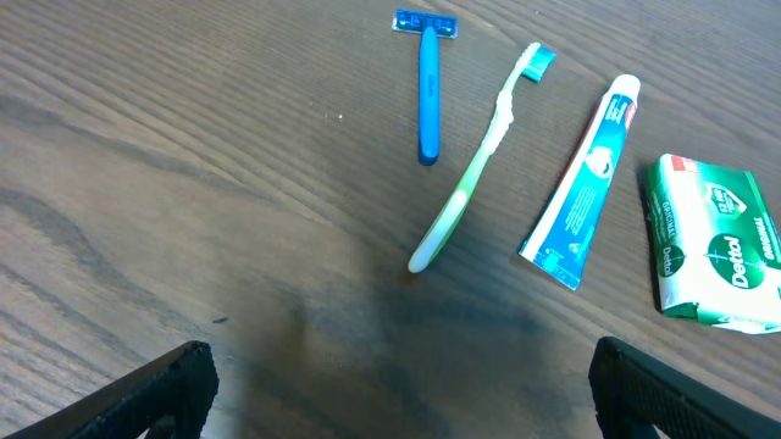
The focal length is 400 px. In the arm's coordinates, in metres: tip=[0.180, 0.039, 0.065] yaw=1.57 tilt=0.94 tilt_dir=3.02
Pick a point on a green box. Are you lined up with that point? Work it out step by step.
Green box: at (716, 248)
Going straight down, the gripper lands at: (360, 385)
Gap right in the picture ≈ 0.164 m
Gap up in the picture ≈ 0.060 m
Picture right, in the arm's axes = (cos(yaw), sin(yaw)) = (cos(1.57), sin(1.57)) = (0.001, 1.000)
Picture up, in the arm's axes = (-sin(yaw), cos(yaw)) = (-1.000, 0.001)
Move = gap right × picture right + gap up × picture up = 0.164 × (0.001, 1.000) + 0.060 × (-1.000, 0.001) = (-0.060, 0.164) m
Target = tip + move = (0.180, 0.039) + (-0.060, 0.164) = (0.120, 0.203) m
Length of the move = √((-0.060)² + 0.164²) = 0.175 m
Lined up (within 0.02 m)? 0.175 ≥ 0.02, so no
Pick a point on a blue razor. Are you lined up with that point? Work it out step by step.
Blue razor: at (424, 23)
Going straight down, the gripper lands at: (360, 385)
Gap right in the picture ≈ 0.031 m
Gap up in the picture ≈ 0.217 m
Picture right, in the arm's axes = (cos(yaw), sin(yaw)) = (cos(1.57), sin(1.57)) = (0.001, 1.000)
Picture up, in the arm's axes = (-sin(yaw), cos(yaw)) = (-1.000, 0.001)
Move = gap right × picture right + gap up × picture up = 0.031 × (0.001, 1.000) + 0.217 × (-1.000, 0.001) = (-0.217, 0.031) m
Target = tip + move = (0.180, 0.039) + (-0.217, 0.031) = (-0.037, 0.070) m
Length of the move = √((-0.217)² + 0.031²) = 0.219 m
Lined up (within 0.02 m)? 0.219 ≥ 0.02, so no
